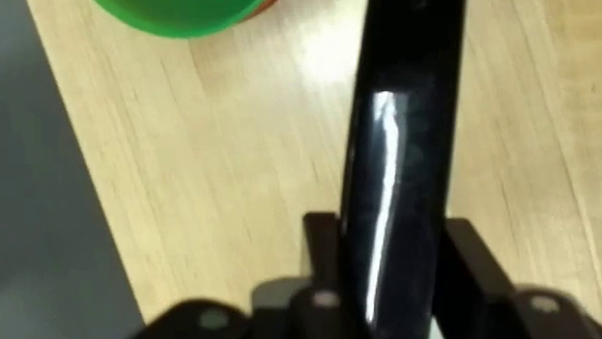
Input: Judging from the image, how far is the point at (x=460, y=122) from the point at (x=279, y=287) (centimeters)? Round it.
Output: Roughly 18 centimeters in a straight line.
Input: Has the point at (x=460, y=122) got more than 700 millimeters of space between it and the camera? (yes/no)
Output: No
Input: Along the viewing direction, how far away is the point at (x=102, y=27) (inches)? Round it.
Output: That's 15 inches.
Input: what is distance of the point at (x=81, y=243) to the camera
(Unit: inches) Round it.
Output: 80 inches or so.
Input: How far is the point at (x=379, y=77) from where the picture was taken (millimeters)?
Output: Somewhere near 148 millimeters.
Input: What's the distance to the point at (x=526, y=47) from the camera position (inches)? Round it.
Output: Somewhere near 11 inches.
